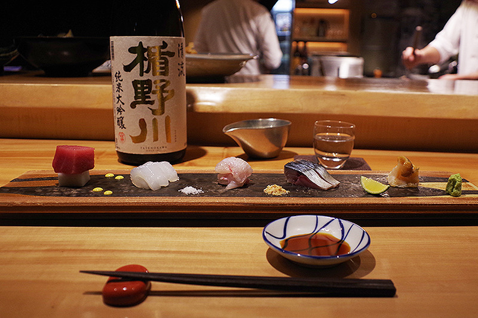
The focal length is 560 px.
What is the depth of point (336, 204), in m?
0.516
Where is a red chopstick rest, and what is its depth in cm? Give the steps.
Pixel: (126, 289)
Edges: (103, 299), (148, 281)
Apparent size = √((148 − 103)² + (299 − 281)²) = 48 px
True size ≈ 3.5 cm
Depth = focal length × true size / apparent size = 560 × 3.5 / 48 = 40.8 cm
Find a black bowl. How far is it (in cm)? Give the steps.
Pixel: (64, 54)
Edges: (18, 51), (108, 55)
Apparent size = √((108 − 18)² + (55 − 51)²) = 90 px
True size ≈ 13.4 cm
Depth = focal length × true size / apparent size = 560 × 13.4 / 90 = 83.4 cm
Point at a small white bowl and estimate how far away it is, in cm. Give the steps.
Pixel: (313, 227)
Edges: (262, 233), (368, 240)
Apparent size = √((368 − 262)² + (240 − 233)²) = 106 px
True size ≈ 8.9 cm
Depth = focal length × true size / apparent size = 560 × 8.9 / 106 = 47.0 cm
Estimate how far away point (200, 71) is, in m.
0.813
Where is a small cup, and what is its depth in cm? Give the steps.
Pixel: (333, 142)
Edges: (331, 168), (335, 120)
Apparent size = √((335 − 331)² + (168 − 120)²) = 48 px
True size ≈ 5.7 cm
Depth = focal length × true size / apparent size = 560 × 5.7 / 48 = 66.5 cm
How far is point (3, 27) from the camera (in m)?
1.120
